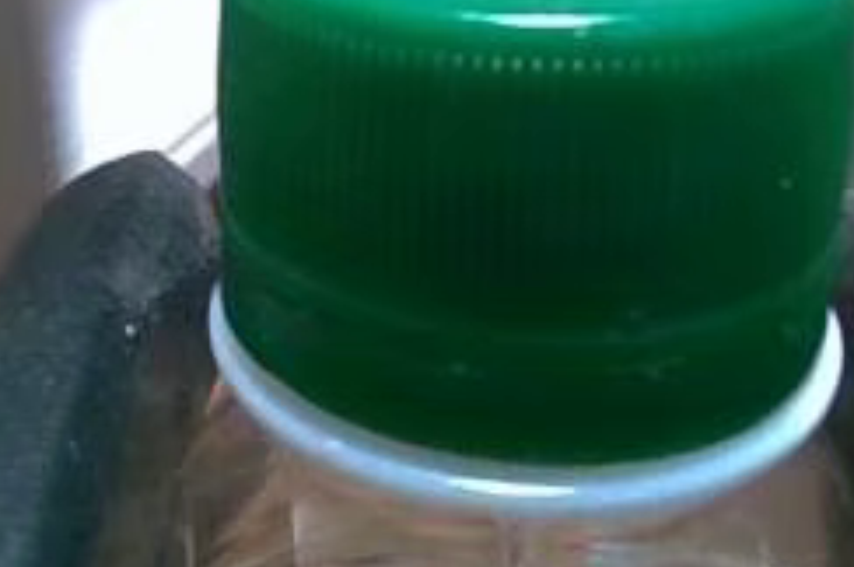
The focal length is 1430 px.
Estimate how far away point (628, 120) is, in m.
0.061
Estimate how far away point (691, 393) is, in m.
0.066
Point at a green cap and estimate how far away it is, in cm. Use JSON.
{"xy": [537, 89], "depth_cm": 6.0}
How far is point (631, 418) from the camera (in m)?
0.066
